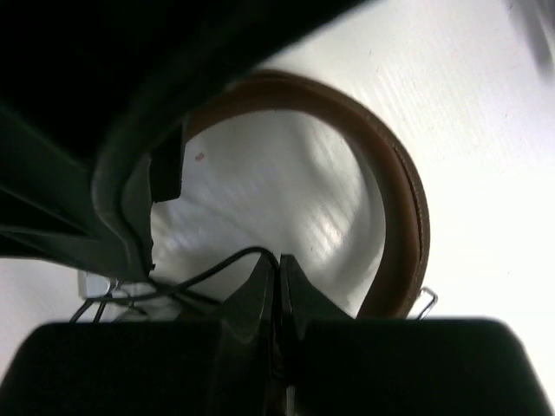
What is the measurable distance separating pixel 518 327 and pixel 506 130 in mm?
114

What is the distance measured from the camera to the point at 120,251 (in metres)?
0.082

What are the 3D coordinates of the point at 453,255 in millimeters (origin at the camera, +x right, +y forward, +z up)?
(92, 184, -23)

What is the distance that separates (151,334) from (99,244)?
0.180ft

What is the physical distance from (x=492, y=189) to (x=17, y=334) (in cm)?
26.8

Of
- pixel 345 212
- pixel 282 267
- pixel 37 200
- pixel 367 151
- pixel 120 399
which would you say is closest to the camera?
pixel 120 399

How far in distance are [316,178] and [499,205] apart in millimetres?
99

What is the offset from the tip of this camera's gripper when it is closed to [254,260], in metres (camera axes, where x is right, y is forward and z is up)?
(-0.013, 0.032, -0.004)

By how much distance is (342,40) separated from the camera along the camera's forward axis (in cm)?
15.8

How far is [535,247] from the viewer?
0.185 m

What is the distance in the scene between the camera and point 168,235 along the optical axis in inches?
6.96

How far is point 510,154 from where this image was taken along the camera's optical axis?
0.568 feet

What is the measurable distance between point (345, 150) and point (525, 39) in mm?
100

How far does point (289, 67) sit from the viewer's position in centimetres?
16.0

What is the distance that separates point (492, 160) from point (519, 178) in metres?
0.018

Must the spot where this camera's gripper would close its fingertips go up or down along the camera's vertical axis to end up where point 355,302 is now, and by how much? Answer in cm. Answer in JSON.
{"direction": "down", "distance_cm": 2.9}

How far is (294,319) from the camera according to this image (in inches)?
3.10

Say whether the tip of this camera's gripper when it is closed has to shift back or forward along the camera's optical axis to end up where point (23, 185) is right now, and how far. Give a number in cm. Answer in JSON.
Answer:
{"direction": "back", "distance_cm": 9.1}

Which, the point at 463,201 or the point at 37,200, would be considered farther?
the point at 463,201

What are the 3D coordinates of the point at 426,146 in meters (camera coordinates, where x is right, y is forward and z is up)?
(0.071, 0.171, 0.033)

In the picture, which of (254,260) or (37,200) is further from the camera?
(254,260)

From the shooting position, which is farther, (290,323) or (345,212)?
(345,212)

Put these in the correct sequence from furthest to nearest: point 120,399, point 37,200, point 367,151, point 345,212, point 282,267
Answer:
1. point 345,212
2. point 367,151
3. point 282,267
4. point 37,200
5. point 120,399

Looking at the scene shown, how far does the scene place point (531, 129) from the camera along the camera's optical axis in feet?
0.559

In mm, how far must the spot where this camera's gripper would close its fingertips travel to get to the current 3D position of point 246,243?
35

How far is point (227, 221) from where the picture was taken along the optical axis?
0.577ft

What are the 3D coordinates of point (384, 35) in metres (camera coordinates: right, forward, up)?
(0.047, 0.158, 0.083)
